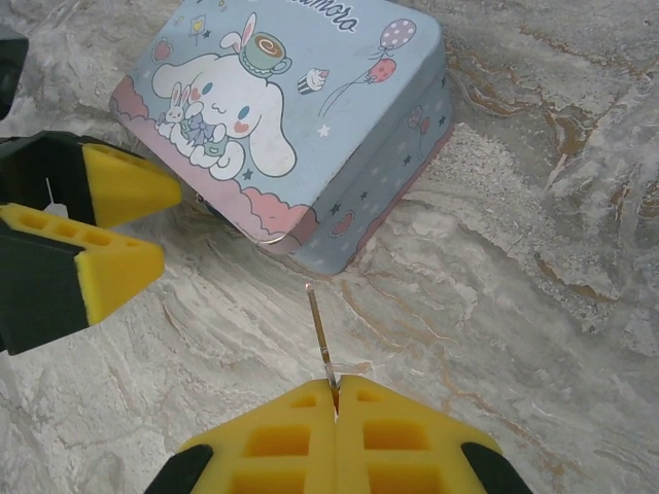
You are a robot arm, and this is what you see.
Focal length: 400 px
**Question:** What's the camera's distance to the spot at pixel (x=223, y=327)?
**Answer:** 10 inches

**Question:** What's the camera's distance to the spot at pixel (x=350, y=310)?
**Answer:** 9 inches

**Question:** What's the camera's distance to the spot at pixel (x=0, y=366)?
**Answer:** 13 inches

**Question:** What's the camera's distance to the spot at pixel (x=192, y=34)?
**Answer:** 9 inches

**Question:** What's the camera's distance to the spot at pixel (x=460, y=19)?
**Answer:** 10 inches

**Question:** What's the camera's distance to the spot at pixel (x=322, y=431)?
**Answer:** 3 inches

